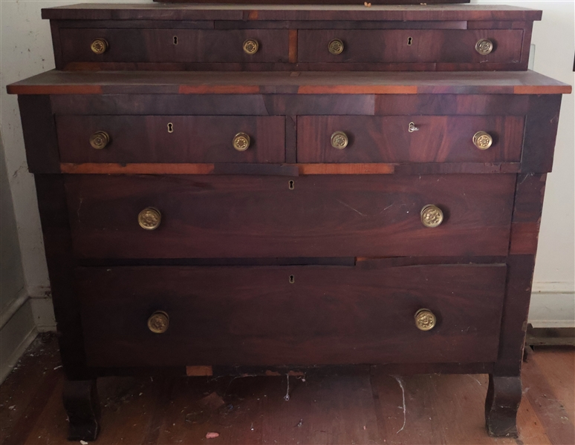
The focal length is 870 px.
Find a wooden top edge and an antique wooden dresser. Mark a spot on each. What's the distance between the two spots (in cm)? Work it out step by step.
Wooden top edge: at (287, 83), depth ≈ 172.2 cm
Antique wooden dresser: at (289, 190), depth ≈ 179.1 cm
Offset across the image ≈ 21.2 cm
Depth offset = 179.1 - 172.2 = 6.9 cm
Straight-line distance = √(offset across the image² + depth offset²) = √(21.2² + 6.9²) = 22.3 cm
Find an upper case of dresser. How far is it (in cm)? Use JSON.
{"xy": [291, 37], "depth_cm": 190.3}
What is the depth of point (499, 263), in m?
1.858
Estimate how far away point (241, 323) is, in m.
1.900
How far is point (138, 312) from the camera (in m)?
1.888
